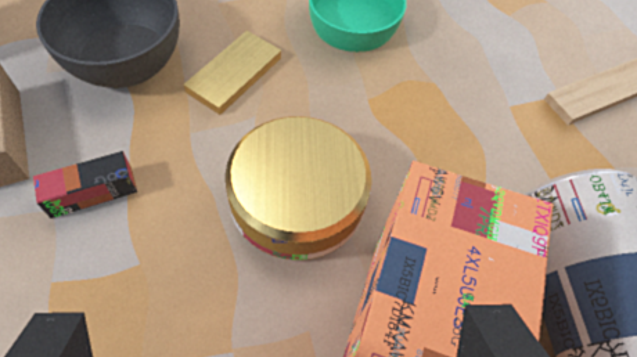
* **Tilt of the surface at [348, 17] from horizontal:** 0 deg
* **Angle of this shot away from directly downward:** 31 deg
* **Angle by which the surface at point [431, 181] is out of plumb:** 90 deg
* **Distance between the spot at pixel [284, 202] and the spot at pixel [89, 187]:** 117 millimetres
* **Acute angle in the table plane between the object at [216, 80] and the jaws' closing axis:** 51 deg
